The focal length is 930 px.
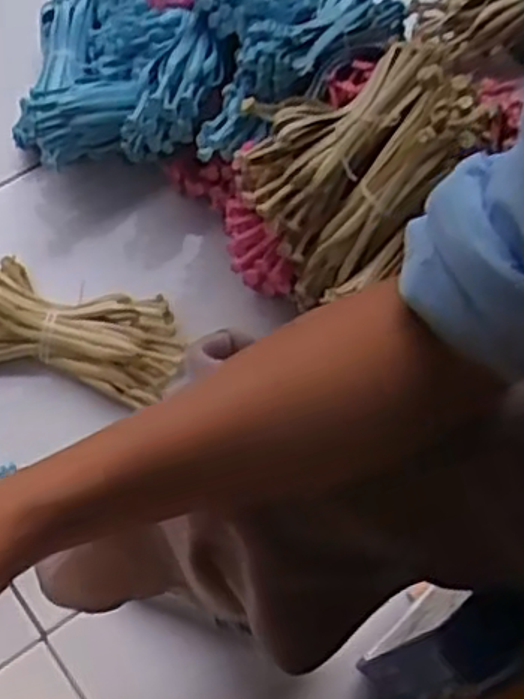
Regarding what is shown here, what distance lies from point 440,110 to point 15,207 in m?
0.42

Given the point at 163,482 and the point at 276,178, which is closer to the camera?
the point at 163,482

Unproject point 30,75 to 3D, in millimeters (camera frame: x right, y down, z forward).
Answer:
(-337, -397, 1357)

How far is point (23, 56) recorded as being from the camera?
1.34 metres

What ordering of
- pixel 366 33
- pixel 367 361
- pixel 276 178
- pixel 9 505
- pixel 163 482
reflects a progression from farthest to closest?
pixel 366 33, pixel 276 178, pixel 367 361, pixel 163 482, pixel 9 505

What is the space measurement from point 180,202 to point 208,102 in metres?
0.15

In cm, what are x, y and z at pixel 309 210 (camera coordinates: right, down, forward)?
(3.7, -11.2, 77.2)

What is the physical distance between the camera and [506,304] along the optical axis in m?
0.34

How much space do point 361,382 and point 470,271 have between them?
63mm

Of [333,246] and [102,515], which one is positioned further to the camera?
[333,246]

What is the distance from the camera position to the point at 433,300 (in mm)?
362

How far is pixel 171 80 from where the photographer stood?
2.660ft

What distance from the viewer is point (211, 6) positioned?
824 mm

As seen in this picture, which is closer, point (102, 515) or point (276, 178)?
point (102, 515)

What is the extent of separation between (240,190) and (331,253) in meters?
0.09

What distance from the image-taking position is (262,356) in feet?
1.19

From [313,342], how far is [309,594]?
0.449 ft

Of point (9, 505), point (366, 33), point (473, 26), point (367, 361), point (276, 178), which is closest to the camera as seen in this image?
point (9, 505)

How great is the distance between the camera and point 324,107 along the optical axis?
0.79m

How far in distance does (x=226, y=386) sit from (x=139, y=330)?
47.6cm

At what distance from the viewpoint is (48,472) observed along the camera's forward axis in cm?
32.1

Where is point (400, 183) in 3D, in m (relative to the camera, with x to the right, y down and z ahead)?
(0.109, -0.131, 0.764)

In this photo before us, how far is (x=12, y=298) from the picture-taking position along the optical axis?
81.0cm
